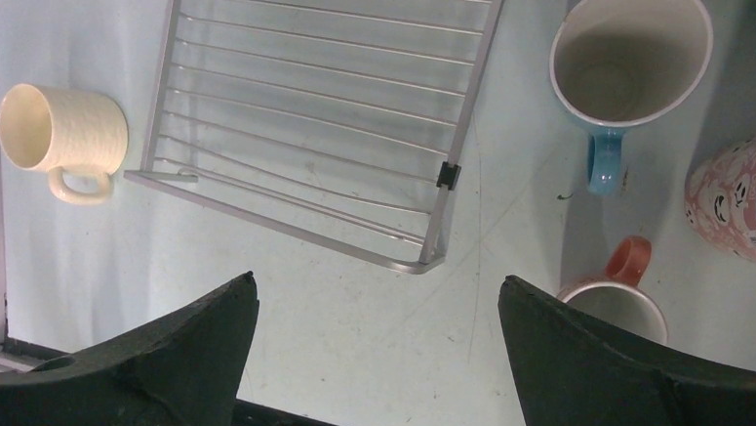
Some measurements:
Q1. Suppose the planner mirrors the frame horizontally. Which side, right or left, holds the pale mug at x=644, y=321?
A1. left

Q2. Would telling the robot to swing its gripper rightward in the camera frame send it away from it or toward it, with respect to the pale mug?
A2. toward it

